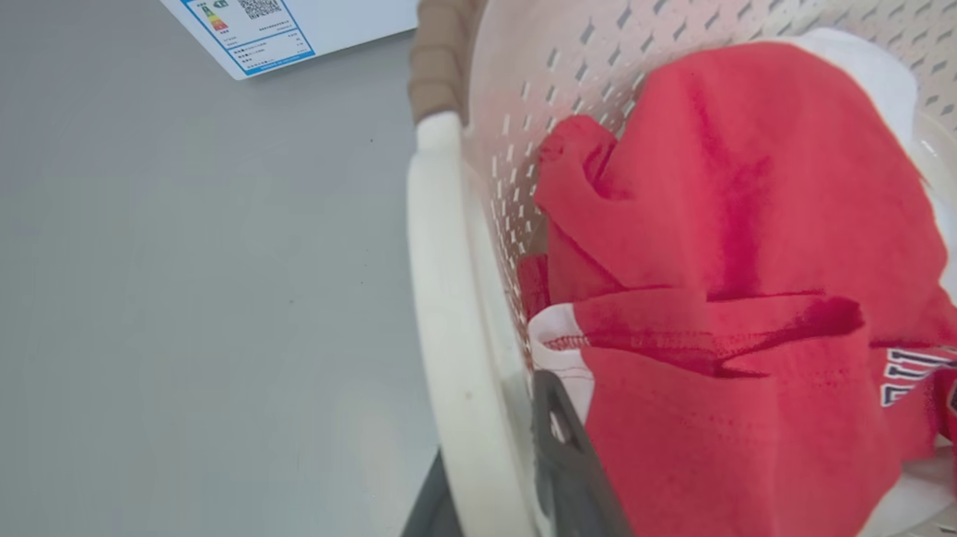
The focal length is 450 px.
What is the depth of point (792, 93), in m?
0.148
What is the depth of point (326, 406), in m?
0.224
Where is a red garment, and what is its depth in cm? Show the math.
Position in the image: (743, 263)
Edges: (646, 81), (861, 525)
Apparent span = √((861 − 646)² + (525 − 81)²) = 493 px
True span ≈ 17.3 cm
Distance = focal length × true span / apparent span = 450 × 17.3 / 493 = 15.8 cm
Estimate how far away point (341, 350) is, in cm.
22.6
